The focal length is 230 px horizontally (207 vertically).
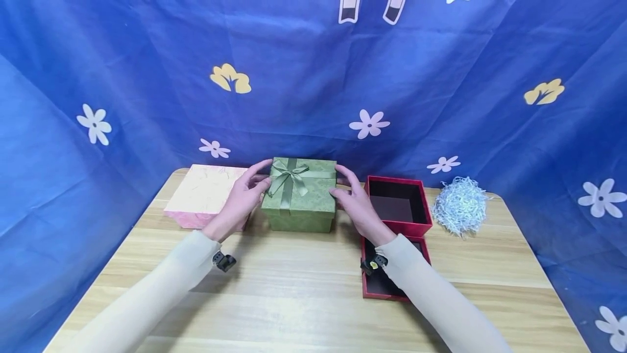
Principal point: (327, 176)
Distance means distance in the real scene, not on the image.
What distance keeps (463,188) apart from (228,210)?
571 millimetres

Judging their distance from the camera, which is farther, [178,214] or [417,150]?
[417,150]

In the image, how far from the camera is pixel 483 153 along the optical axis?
606 mm

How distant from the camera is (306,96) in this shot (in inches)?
18.15

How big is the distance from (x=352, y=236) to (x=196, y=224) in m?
0.36

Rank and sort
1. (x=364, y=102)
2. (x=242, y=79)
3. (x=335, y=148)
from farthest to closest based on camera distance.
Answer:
(x=335, y=148), (x=364, y=102), (x=242, y=79)

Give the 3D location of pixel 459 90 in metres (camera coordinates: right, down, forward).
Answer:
(0.256, -0.185, 0.449)

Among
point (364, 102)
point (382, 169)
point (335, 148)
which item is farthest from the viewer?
point (382, 169)

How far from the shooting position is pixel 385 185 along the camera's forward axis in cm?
62.9

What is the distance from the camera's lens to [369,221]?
0.42 meters

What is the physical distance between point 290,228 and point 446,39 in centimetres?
51.7

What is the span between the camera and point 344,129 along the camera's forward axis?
1.729 feet

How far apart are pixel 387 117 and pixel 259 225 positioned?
417mm

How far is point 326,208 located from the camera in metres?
0.47

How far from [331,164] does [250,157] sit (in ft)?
0.78

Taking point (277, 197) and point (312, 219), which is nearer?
point (277, 197)

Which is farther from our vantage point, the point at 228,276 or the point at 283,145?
the point at 283,145

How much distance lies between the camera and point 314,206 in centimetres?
47.0

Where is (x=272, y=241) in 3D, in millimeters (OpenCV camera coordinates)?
(-135, 178, 562)

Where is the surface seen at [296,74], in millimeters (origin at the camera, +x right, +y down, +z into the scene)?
(-57, -203, 416)

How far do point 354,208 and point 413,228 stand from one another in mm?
195

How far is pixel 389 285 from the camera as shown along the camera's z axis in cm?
50.5

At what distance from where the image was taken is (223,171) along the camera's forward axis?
0.56 meters
